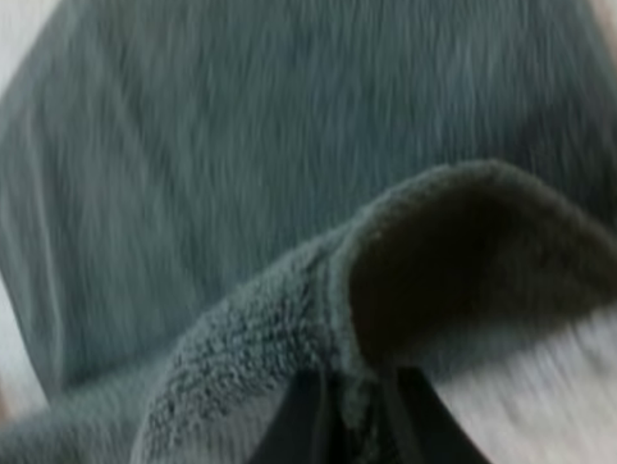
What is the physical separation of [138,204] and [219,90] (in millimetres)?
45

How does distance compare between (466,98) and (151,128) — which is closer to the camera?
(466,98)

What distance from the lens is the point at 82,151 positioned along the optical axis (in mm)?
213

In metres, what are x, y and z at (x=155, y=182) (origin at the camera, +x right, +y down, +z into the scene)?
(-0.037, -0.012, 0.192)

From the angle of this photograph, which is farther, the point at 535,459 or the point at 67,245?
the point at 67,245

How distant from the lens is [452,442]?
0.061 metres

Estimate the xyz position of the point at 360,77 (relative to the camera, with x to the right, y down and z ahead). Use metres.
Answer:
(0.009, -0.028, 0.140)

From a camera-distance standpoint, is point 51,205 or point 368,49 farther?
point 51,205

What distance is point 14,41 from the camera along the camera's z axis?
1.038ft

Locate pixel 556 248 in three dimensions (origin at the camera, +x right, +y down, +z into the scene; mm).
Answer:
(37, 2, 117)

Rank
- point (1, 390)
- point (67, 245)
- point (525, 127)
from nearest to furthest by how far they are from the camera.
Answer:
1. point (525, 127)
2. point (67, 245)
3. point (1, 390)

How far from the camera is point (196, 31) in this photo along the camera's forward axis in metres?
0.192

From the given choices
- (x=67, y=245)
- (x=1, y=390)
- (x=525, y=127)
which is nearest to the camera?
(x=525, y=127)

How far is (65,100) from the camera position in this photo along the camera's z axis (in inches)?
8.47

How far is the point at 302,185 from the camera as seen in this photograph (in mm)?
156

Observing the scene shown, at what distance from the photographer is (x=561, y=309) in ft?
0.386

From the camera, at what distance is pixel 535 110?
0.118 m

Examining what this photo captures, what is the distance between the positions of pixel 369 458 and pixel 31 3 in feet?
0.906

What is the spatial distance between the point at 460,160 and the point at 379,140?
0.017 m

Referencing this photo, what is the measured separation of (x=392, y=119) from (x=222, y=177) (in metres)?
0.050

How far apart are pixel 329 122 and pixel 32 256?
5.85 inches

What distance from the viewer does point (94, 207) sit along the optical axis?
21.5 centimetres
